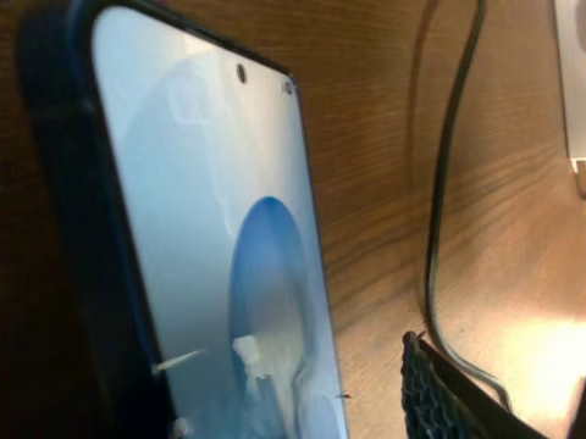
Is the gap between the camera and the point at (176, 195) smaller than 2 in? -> No
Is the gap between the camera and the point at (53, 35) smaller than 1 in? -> No
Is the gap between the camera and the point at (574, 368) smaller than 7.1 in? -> No
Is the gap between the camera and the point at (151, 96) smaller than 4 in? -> Yes
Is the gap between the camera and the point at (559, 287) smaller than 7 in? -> No
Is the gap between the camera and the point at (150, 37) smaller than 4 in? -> Yes
